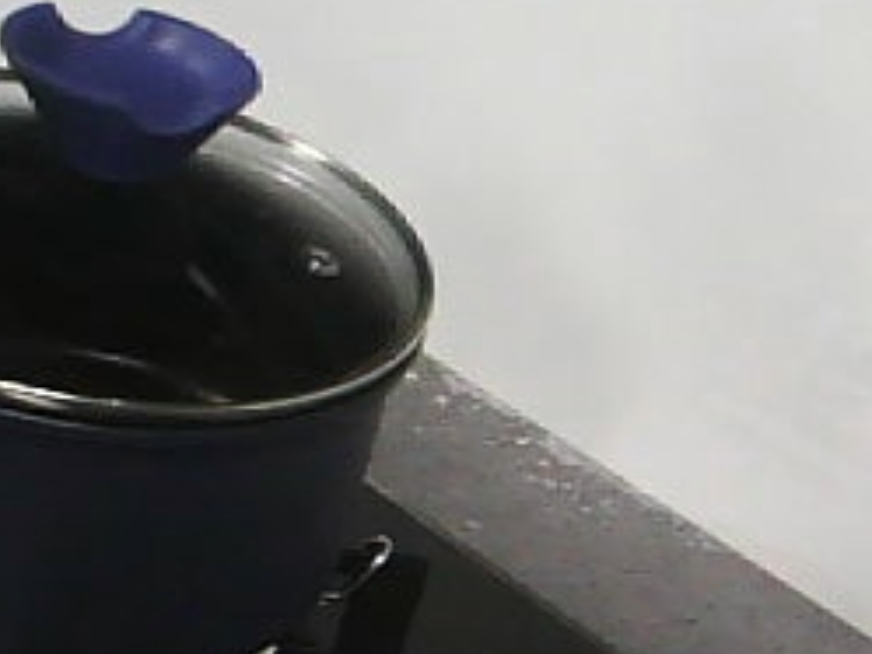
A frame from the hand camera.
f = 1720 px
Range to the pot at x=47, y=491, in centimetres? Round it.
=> 36 cm.
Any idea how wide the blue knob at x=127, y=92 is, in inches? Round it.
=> 2 in.
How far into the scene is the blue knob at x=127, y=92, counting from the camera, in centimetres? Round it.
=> 40 cm.
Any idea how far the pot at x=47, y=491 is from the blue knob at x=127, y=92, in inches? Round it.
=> 4 in.
